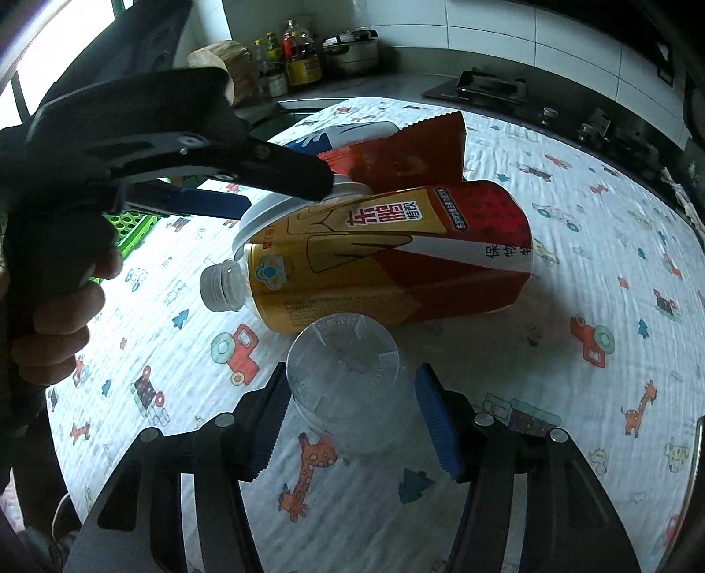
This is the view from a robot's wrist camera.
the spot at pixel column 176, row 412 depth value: 14 centimetres
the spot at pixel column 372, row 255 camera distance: 11 centimetres
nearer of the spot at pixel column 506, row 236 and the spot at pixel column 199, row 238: The spot at pixel column 506, row 236
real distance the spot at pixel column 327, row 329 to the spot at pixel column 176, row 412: 13 centimetres
